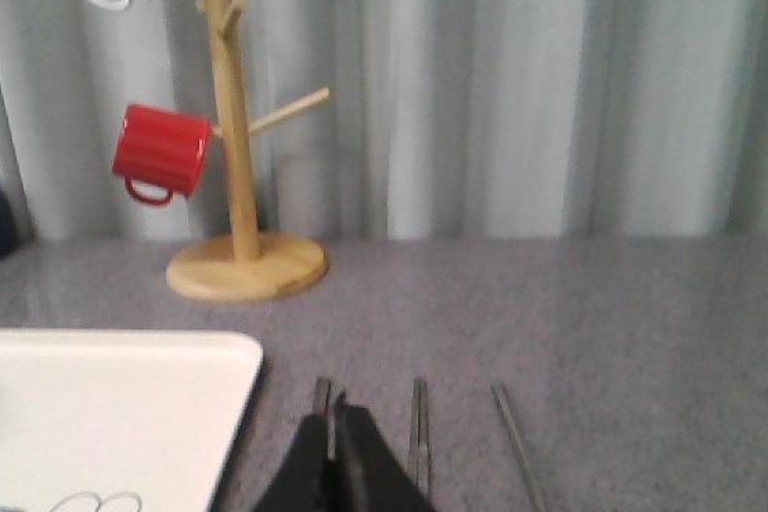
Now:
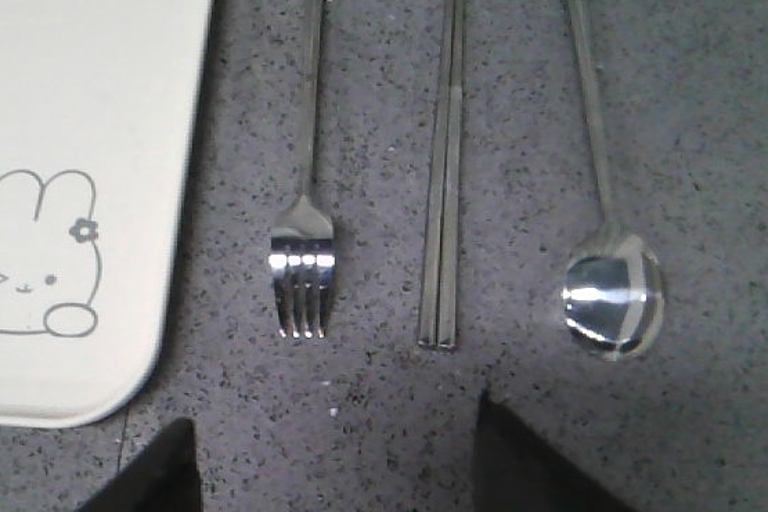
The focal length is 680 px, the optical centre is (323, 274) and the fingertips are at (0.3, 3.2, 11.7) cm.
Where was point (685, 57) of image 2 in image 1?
[590, 435]
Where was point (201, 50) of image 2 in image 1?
[237, 425]
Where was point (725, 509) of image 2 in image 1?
out of view
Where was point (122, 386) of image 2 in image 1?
out of view
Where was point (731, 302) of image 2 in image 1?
out of view
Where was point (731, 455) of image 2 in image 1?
out of view
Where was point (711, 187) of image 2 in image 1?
[627, 511]
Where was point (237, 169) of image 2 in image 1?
[254, 494]
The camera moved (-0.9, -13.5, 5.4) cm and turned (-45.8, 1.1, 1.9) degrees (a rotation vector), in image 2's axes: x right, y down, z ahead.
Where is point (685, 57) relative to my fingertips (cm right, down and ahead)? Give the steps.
Match in image 1: (590, 435)
Lens distortion: small
Corrected for the turn = (590, 435) rotated by (45.8, -1.1, -1.9) degrees = (611, -169)
Parallax in y = -169 - 57 = -226 px
Pixels from centre = -169 - 274 = -443 px
Depth = (focal length · move down - pixels from centre · move ahead) / parallax = (680 · (-13.5) - (-443) · 5.4) / (-226) = (-9180 - (-2392.2)) / (-226) = -6787.8 / (-226) = 30.0 cm
Right of the camera ≈ 15.8 cm
Down from the camera ≈ -9.5 cm
From the fingertips = (right, down, depth) - fingertips = (15.8, -9.5, 30.0) - (0.3, 3.2, 11.7) = (15.5, -12.7, 18.3) cm
Between the fingers? no
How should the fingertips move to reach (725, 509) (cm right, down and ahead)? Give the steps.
Match in image 1: out of view, so can't triangulate
Estimated depth ≈ 22.9 cm
Right of the camera ≈ 13.4 cm
Down from the camera ≈ 7.8 cm
From the fingertips = (right, down, depth) - fingertips = (13.4, 7.8, 22.9) - (0.3, 3.2, 11.7) = (13.1, 4.6, 11.2) cm
Between the fingers? no
